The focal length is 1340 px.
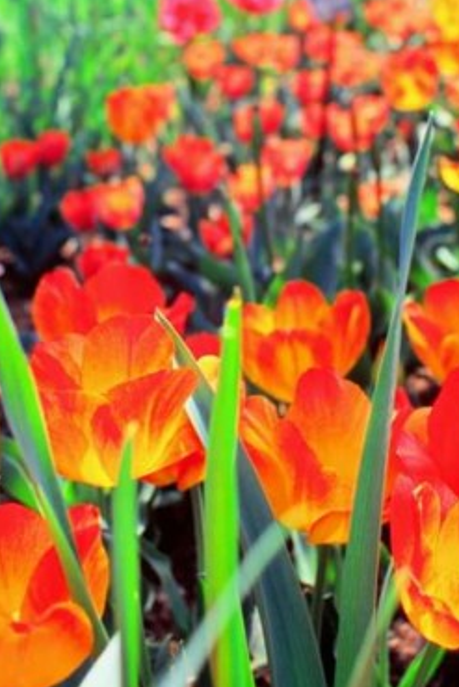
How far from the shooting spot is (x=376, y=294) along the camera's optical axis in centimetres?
160

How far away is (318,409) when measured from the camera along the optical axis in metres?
0.71

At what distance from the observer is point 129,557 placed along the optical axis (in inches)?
19.5

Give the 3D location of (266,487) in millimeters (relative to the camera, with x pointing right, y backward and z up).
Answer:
(20, -731, -77)

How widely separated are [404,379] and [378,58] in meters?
0.92

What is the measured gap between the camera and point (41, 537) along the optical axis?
61 cm

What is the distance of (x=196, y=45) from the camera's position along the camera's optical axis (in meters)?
2.65

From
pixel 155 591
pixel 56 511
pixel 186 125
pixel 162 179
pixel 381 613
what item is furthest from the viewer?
pixel 186 125

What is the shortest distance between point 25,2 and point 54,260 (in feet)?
5.27

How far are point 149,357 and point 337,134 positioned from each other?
4.91 feet

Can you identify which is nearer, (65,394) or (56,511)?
(56,511)

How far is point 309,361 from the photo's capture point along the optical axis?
884mm

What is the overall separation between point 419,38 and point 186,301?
179cm

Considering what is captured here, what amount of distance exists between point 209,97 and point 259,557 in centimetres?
271

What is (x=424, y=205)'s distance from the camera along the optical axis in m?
2.12

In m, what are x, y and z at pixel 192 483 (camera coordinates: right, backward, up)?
(-0.02, -0.80, -0.08)

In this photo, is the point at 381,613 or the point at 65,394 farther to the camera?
the point at 65,394

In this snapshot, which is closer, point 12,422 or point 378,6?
point 12,422

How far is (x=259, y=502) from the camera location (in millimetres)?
675

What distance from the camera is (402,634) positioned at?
1318mm

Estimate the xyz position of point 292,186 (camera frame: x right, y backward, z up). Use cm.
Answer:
(10, -211, 25)

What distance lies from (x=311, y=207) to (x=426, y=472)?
1614mm

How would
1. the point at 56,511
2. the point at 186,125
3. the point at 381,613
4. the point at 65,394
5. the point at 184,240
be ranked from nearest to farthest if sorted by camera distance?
1. the point at 381,613
2. the point at 56,511
3. the point at 65,394
4. the point at 184,240
5. the point at 186,125
